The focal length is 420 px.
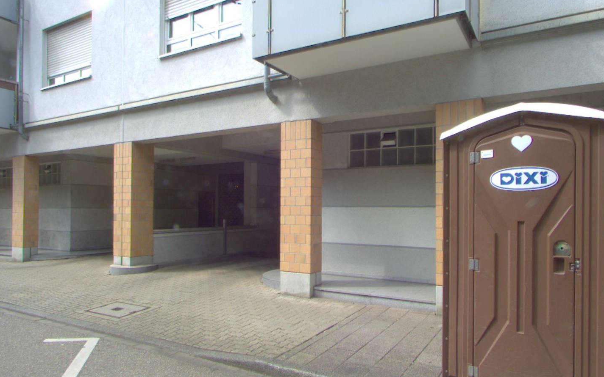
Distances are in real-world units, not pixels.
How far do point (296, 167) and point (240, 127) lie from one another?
144cm

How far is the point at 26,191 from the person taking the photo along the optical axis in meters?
11.4

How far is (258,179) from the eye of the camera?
13.0 m

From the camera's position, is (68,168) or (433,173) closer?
(433,173)

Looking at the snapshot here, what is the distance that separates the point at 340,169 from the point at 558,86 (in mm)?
3846

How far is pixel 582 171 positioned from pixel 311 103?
14.9 feet

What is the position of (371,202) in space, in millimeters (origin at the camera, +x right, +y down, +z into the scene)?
(1276, 238, 7590)

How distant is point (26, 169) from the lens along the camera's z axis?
1143 centimetres

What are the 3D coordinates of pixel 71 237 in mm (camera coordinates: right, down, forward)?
(-6925, 1425, 12537)

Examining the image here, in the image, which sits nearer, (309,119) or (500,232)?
(500,232)

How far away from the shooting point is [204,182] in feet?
56.7

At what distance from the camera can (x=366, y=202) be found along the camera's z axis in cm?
764

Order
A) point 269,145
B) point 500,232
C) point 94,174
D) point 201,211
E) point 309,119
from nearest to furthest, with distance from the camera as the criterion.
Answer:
point 500,232
point 309,119
point 269,145
point 94,174
point 201,211

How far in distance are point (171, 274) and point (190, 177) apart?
844 centimetres

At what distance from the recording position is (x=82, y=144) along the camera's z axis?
10.0 metres

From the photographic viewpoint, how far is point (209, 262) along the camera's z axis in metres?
10.5

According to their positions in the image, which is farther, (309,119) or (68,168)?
(68,168)

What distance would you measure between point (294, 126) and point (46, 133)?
7.65 meters

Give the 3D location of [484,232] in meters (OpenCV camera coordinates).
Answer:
(1.37, 0.32, 3.11)

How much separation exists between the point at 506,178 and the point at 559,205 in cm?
38

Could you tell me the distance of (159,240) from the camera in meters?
9.70

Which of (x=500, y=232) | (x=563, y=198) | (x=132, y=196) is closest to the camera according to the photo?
(x=563, y=198)

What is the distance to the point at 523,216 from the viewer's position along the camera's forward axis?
9.71ft
